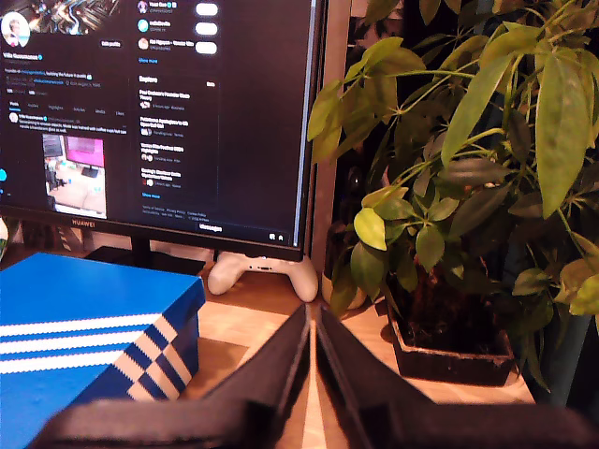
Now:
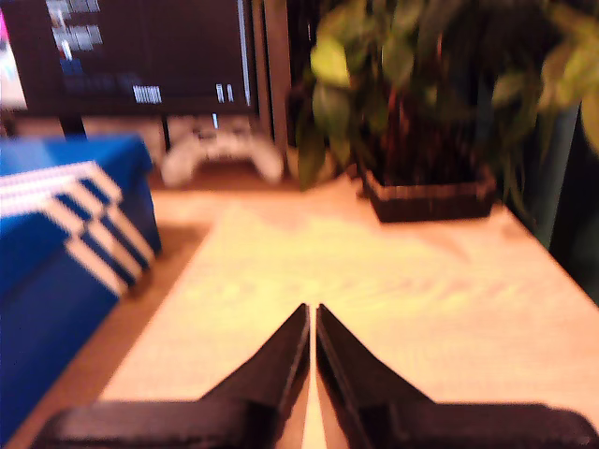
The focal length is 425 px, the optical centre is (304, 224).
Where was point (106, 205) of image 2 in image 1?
[162, 348]
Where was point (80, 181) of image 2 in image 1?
[146, 332]
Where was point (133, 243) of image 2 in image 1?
[176, 372]
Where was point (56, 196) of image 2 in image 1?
[127, 351]
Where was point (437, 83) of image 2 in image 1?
[464, 263]
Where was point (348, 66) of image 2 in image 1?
[386, 236]
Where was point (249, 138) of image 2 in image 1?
[290, 261]
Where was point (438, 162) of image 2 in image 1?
[462, 316]
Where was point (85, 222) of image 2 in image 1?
[144, 367]
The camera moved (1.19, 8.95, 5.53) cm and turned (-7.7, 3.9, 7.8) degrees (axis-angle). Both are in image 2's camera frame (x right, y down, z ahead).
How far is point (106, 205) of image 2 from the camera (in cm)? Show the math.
Match in image 1: (162, 348)
Lens distortion: small
Corrected for the turn = (162, 348) rotated by (7.7, -3.9, -7.8) degrees = (149, 310)
Shift in y = 310 - 205 = 105 px
Pixels from centre = 310 - 224 = 86 px
Depth = (focal length * move down - pixels from centre * move ahead) / shift = (425 * 8.95 - 86 * 5.53) / 105 = (3803.75 - 475.58) / 105 = 3328.17 / 105 = 31.7 cm
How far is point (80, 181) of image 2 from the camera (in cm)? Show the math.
Match in image 1: (146, 332)
Lens distortion: small
Corrected for the turn = (146, 332) rotated by (7.7, -3.9, -7.8) degrees = (130, 297)
Shift in y = 297 - 181 = 116 px
Pixels from centre = 297 - 224 = 73 px
Depth = (focal length * move down - pixels from centre * move ahead) / shift = (425 * 8.95 - 73 * 5.53) / 116 = (3803.75 - 403.69) / 116 = 3400.06 / 116 = 29.3 cm
